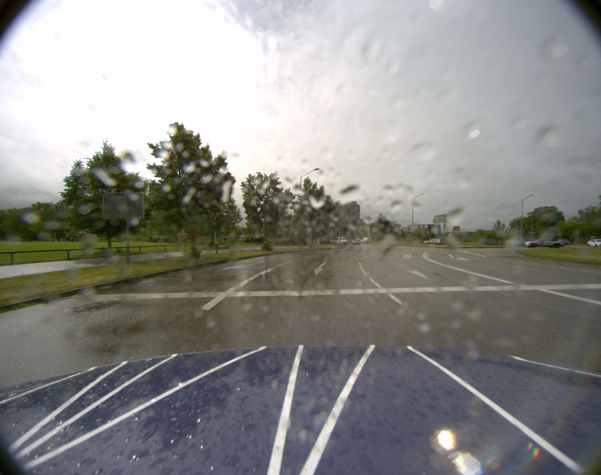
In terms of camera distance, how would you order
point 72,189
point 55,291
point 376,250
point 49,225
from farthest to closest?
point 49,225, point 376,250, point 72,189, point 55,291

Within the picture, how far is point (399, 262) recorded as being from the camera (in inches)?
543

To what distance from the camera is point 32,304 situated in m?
5.18

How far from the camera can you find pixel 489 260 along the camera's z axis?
1457 cm

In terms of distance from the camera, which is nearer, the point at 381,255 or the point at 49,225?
the point at 381,255

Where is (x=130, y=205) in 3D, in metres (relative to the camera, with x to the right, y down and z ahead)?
(-7.21, -1.46, 8.91)

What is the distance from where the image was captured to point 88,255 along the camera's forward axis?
15774mm

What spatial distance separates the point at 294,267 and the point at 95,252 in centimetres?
1760

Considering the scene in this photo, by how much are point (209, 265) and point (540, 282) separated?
14.8m

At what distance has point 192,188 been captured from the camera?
50.3ft

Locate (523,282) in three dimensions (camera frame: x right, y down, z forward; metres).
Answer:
(8.08, 1.55, 7.69)

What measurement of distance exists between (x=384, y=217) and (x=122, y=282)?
7567cm

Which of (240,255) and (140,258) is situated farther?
(240,255)

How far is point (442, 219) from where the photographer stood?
31393mm

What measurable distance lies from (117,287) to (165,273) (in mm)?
2335

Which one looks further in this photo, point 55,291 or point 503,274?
point 503,274

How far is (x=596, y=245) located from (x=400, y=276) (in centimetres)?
5749

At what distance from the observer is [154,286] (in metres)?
7.37

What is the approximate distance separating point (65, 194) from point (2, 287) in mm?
12494

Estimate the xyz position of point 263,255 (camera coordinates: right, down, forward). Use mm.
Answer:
(-3423, 1426, 19126)

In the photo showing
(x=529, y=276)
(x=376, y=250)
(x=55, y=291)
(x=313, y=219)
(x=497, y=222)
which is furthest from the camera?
(x=497, y=222)

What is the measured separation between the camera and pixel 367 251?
26.2 m

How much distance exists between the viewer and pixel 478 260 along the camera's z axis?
15.0 metres
